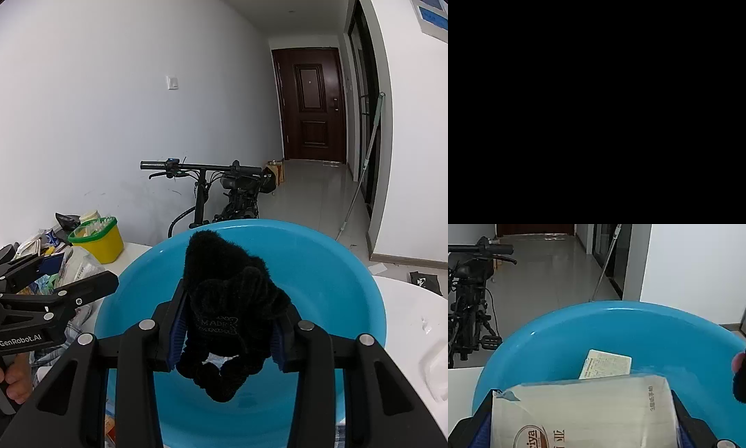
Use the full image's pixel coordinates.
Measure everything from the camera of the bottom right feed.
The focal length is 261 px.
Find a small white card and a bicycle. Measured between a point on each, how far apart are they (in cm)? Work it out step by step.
Small white card: pixel (605, 363), depth: about 32.4 cm
Bicycle: pixel (459, 300), depth: about 113.4 cm
Offset across the image: about 62.7 cm
Depth offset = 113.4 - 32.4 = 81.0 cm
Distance = sqrt(offset across the image^2 + depth offset^2) = sqrt(62.7^2 + 81.0^2) = 102.4 cm
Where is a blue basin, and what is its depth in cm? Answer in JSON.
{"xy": [666, 327], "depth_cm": 37.2}
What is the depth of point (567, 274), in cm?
269.6
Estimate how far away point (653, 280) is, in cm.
154.5
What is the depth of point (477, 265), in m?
1.123
